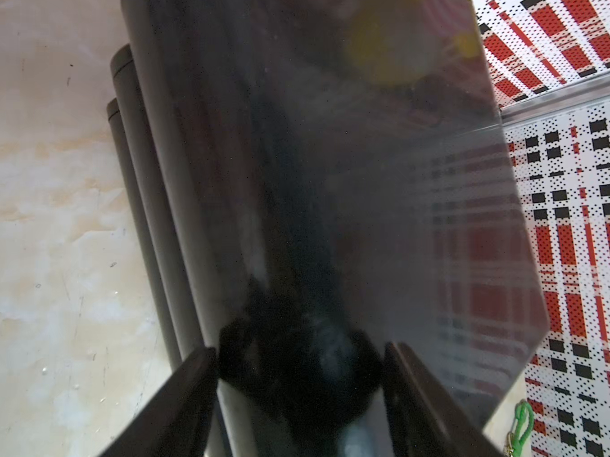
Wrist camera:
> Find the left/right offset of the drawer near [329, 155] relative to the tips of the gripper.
right: 1.1cm
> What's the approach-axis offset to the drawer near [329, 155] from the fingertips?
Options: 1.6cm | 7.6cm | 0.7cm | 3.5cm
3.5cm
